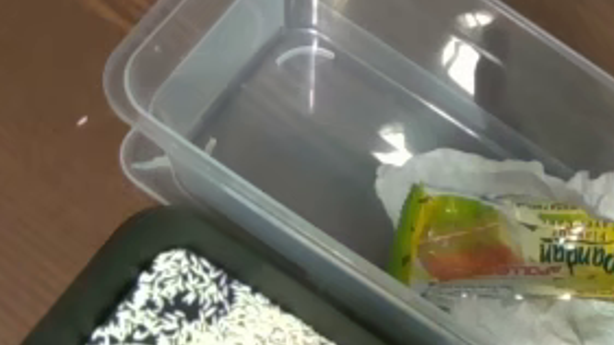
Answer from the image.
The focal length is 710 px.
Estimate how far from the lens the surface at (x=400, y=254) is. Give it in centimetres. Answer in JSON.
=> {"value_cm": 32.9}
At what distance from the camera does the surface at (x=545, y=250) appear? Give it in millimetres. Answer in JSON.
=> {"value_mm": 332}
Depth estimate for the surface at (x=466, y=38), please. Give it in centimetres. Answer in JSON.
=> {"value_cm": 34.4}
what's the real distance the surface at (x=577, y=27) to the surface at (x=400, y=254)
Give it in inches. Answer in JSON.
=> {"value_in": 8.1}
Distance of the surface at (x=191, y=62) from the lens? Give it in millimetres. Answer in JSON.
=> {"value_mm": 336}
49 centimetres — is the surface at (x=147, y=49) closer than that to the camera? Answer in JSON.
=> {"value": true}
